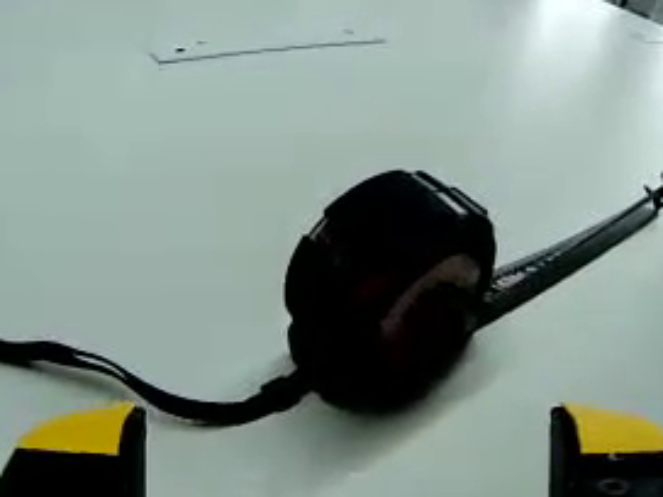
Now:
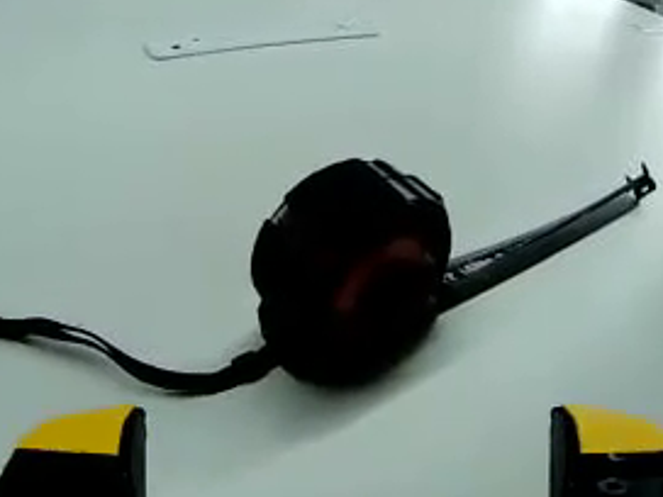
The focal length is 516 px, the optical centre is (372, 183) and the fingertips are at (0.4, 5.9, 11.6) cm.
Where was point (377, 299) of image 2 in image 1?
[419, 318]
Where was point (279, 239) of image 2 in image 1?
[318, 257]
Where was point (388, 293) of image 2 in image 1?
[429, 312]
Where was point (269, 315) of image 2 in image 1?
[299, 337]
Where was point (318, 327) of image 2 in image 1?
[355, 350]
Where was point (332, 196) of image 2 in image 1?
[375, 210]
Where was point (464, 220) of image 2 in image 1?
[501, 234]
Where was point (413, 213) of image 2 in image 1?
[463, 227]
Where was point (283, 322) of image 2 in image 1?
[317, 345]
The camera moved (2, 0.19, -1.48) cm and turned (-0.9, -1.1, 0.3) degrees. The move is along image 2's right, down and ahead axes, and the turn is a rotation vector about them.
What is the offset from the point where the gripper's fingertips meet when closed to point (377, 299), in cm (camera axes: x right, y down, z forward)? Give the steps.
Same point in image 1: (419, 318)
Lens distortion: small
With the camera's turn undone = (419, 318) rotated by (0.9, 1.1, -0.3) degrees = (429, 309)
Shift in x = 429 − 377 = 52 px
Pixels from centre = 429 − 372 = 57 px
Depth = (focal length × move right − pixels from centre × move ahead) / shift = (516 × 2 − 57 × (-1.48)) / 52 = (1032 − (-84.36)) / 52 = 1116.36 / 52 = 21.5 cm
Right of the camera = (x − centre x) × depth / focal length = (377 − 372) × 21.5 / 516 = 0.2 cm
Down from the camera = (y − centre y) × depth / focal length = (299 − 183) × 21.5 / 516 = 4.8 cm
Offset = (right, down, depth) − fingertips = (0.2, 4.8, 21.5) − (0.4, 5.9, 11.6) = (-0.2, -1.1, 9.9) cm
Would the fingertips close on that exact spot? no
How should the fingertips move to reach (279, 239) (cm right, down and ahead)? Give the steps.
Same point in image 1: (318, 257)
Lens distortion: small
With the camera's turn undone = (318, 257) rotated by (0.9, 1.1, -0.3) degrees = (328, 249)
Shift in x = 328 − 279 = 49 px
Pixels from centre = 328 − 372 = -44 px
Depth = (focal length × move right − pixels from centre × move ahead) / shift = (516 × 2 − (-44) × (-1.48)) / 49 = (1032 − 65.12) / 49 = 966.88 / 49 = 19.7 cm
Right of the camera = (x − centre x) × depth / focal length = (279 − 372) × 19.7 / 516 = -3.6 cm
Down from the camera = (y − centre y) × depth / focal length = (239 − 183) × 19.7 / 516 = 2.1 cm
Offset = (right, down, depth) − fingertips = (-3.6, 2.1, 19.7) − (0.4, 5.9, 11.6) = (-4.0, -3.8, 8.1) cm
Would the fingertips close on that exact spot? no
